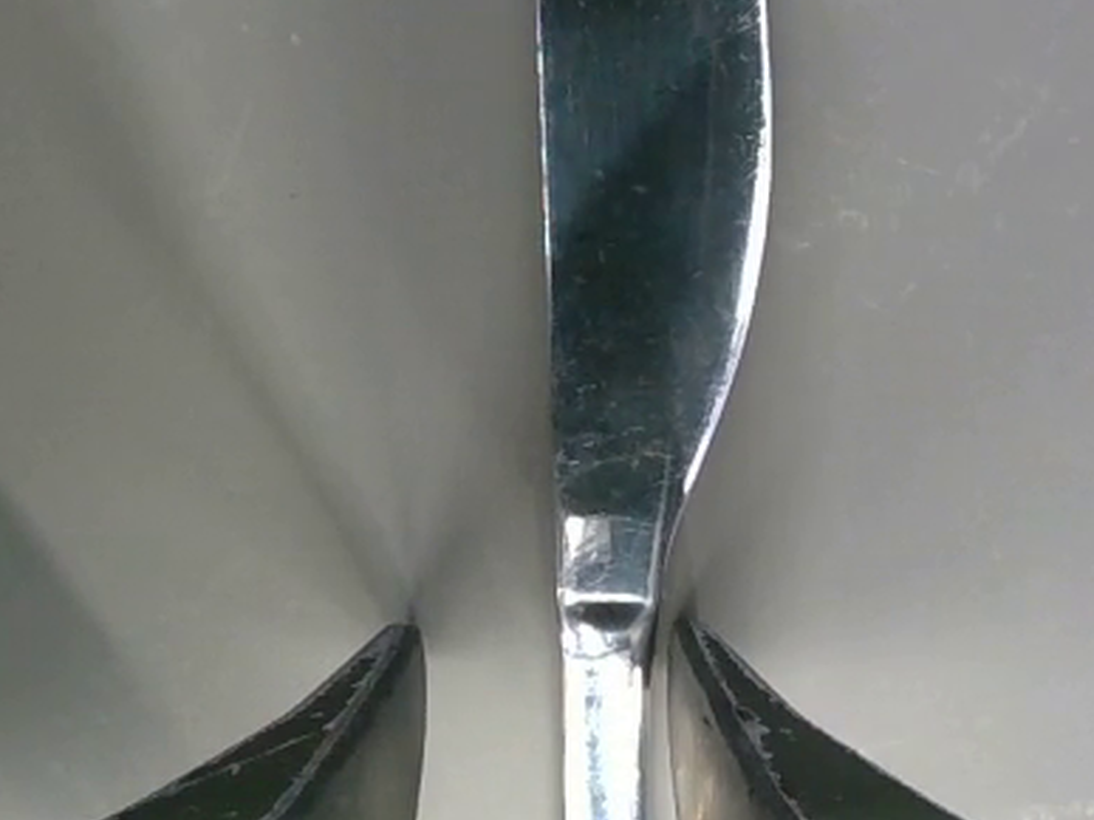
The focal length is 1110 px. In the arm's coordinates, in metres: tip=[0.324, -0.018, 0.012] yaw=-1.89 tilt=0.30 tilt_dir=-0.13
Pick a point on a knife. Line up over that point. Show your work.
Knife: pixel (651, 49)
Going straight down, the gripper lands at: (546, 646)
Offset right in the picture ≈ 0.011 m
Offset up in the picture ≈ 0.076 m
Picture right, in the arm's axes = (cos(yaw), sin(yaw)) = (cos(-1.89), sin(-1.89)) = (-0.314, -0.949)
Picture up, in the arm's axes = (-sin(yaw), cos(yaw)) = (0.949, -0.314)
Move = offset right × picture right + offset up × picture up = 0.011 × (-0.314, -0.949) + 0.076 × (0.949, -0.314) = (0.069, -0.034) m
Goal = tip + move = (0.324, -0.018) + (0.069, -0.034) = (0.393, -0.052) m
Distance to move = √(0.069² + (-0.034)²) = 0.077 m
Lined up already (within 0.02 m)? 0.077 ≥ 0.02, so no
